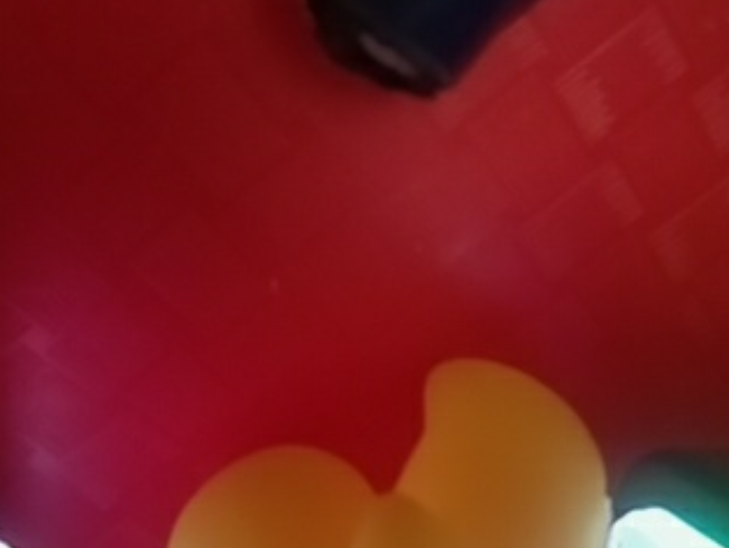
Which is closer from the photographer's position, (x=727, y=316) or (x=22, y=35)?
(x=22, y=35)

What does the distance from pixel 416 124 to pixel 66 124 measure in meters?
0.024

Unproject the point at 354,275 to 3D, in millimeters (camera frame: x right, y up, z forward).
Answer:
(-1, 0, 57)

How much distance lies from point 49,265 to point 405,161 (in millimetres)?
26

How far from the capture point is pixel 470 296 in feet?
0.199

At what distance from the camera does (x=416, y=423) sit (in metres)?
0.065

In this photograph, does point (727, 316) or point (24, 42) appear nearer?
point (24, 42)

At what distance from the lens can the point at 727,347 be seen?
69mm

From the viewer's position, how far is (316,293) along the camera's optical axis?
5.7 centimetres

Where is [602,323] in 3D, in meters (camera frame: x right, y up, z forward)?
(0.020, -0.004, 0.065)

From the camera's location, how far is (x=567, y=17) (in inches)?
2.07

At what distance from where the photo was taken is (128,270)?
0.173 feet

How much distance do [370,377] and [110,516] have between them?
0.079 ft

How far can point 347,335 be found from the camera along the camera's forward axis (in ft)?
0.195

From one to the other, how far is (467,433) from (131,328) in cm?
2.6

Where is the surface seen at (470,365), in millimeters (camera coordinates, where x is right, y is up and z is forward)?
(8, -7, 62)

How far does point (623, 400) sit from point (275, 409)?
3.1 centimetres

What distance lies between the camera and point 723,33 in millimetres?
56

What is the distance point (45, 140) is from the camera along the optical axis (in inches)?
1.87
